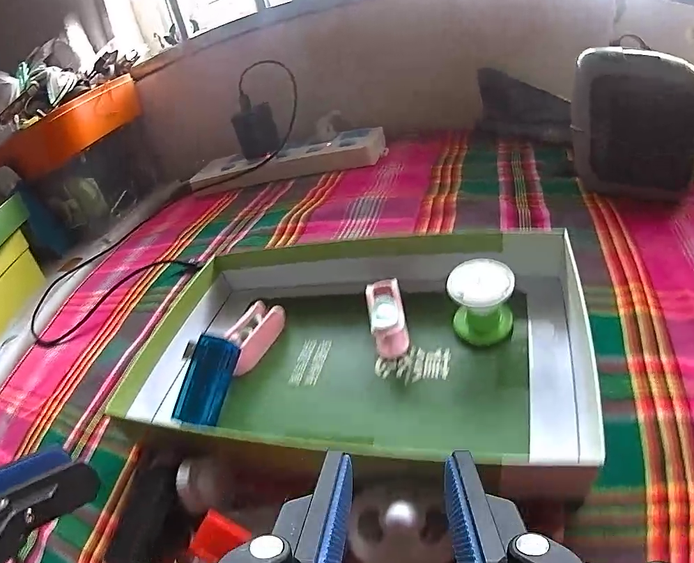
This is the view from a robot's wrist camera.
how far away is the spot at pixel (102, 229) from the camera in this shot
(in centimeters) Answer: Around 59.0 centimeters.
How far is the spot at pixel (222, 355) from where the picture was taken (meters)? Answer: It's 0.224 meters away.
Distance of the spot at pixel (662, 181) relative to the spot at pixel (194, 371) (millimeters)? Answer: Around 384 millimeters, point to point.
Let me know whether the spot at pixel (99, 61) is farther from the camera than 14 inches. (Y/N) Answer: Y
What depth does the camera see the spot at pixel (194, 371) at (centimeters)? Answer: About 22.5 centimeters.
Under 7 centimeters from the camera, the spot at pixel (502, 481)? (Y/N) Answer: N
